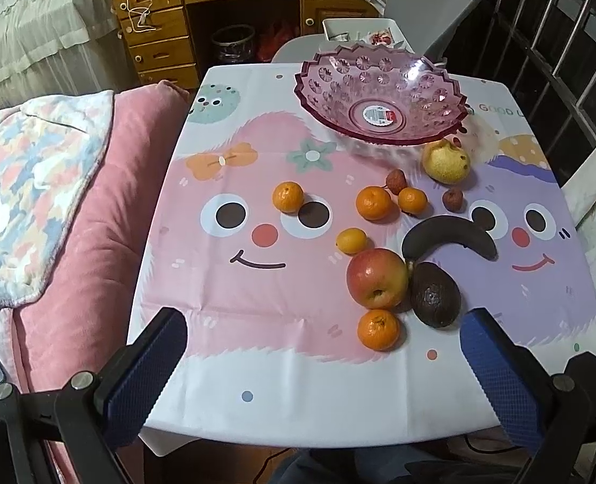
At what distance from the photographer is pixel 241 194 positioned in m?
0.454

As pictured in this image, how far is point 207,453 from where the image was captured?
88.4 cm

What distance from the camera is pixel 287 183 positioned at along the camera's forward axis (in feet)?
1.382

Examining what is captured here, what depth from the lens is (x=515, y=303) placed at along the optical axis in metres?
0.358

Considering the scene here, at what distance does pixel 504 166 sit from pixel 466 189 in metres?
0.104

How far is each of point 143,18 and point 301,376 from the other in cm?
147.8

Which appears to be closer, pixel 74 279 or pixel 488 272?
pixel 488 272

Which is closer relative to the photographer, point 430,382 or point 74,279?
point 430,382

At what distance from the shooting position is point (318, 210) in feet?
1.431

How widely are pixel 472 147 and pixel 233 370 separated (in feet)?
1.617

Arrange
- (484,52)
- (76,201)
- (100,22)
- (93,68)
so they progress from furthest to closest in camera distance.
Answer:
(93,68) > (100,22) > (484,52) > (76,201)

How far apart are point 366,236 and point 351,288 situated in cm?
7.5

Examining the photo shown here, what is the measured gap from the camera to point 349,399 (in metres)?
0.325

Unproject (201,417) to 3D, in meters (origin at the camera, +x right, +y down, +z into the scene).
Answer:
(-0.109, 0.196, 0.320)

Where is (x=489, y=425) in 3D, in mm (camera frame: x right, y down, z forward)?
(216, 219, 293)

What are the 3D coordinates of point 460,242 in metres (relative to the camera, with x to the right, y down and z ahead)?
(0.212, 0.004, 0.395)

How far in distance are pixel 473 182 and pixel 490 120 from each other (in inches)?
7.07

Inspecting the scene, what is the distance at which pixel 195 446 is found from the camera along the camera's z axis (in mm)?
894

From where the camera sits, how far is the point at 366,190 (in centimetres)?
40.9

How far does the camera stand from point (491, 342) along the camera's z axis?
0.278ft

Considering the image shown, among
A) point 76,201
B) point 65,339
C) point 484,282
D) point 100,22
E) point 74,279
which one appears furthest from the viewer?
point 100,22

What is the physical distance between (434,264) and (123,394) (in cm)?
35.1

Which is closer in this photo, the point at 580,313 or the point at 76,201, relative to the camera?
the point at 580,313
